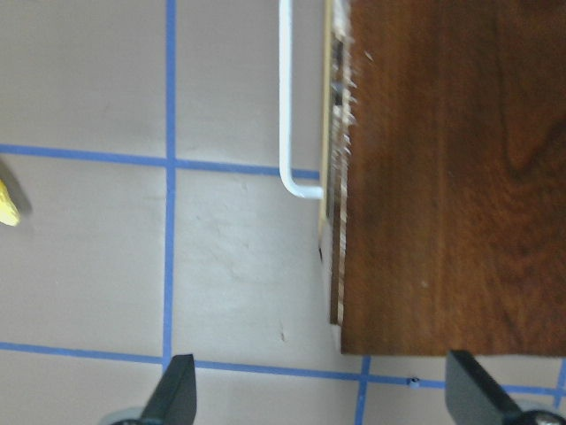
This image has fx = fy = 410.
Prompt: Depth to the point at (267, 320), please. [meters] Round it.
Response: 0.49 m.

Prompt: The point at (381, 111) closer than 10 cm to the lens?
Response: No.

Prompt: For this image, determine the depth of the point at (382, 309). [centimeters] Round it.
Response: 25 cm.

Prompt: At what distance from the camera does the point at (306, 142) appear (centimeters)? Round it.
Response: 44 cm.

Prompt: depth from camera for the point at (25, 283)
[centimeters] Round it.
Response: 48 cm.

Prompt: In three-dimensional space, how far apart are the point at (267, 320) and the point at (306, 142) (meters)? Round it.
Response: 0.21 m.

